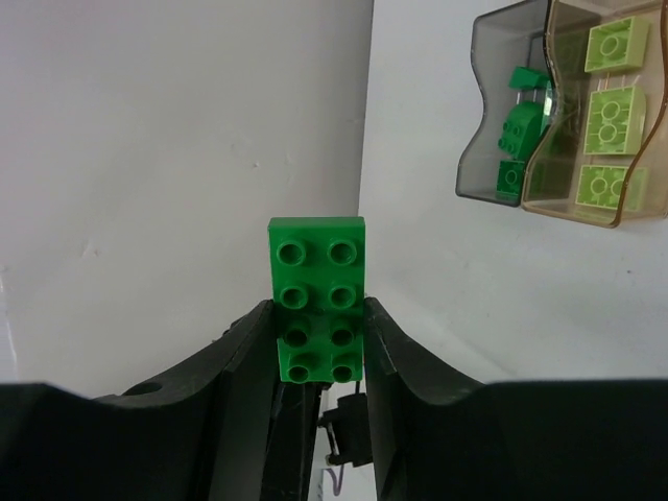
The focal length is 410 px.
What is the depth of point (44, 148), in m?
0.576
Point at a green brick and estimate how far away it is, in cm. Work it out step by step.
Pixel: (618, 42)
Endpoints: (615, 21), (618, 70)
Size in pixels = sqrt((618 - 615)**2 + (70 - 21)**2) = 49 px
Actual size ~ 3.5 cm
Depth = focal length * actual size / size in pixels = 410 * 3.5 / 49 = 29.3 cm
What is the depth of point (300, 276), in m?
0.137
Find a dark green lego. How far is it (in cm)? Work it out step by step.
Pixel: (316, 251)
Endpoints: (273, 300), (362, 300)
Size in pixels = 362 - 273 = 89 px
Actual size ~ 3.0 cm
Depth = focal length * actual size / size in pixels = 410 * 3.0 / 89 = 13.8 cm
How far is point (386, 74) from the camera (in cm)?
61.9
